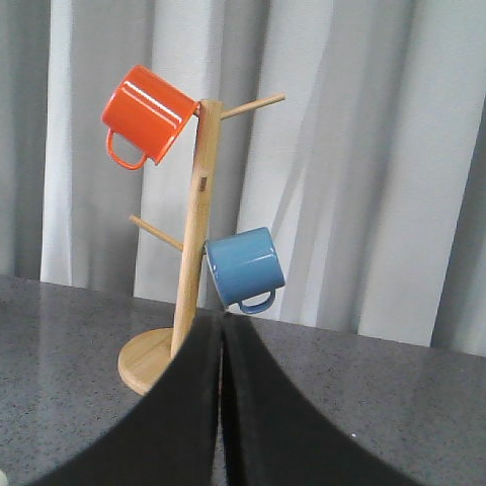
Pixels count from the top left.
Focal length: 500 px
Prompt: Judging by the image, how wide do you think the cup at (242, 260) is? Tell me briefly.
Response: Around 67 millimeters across.

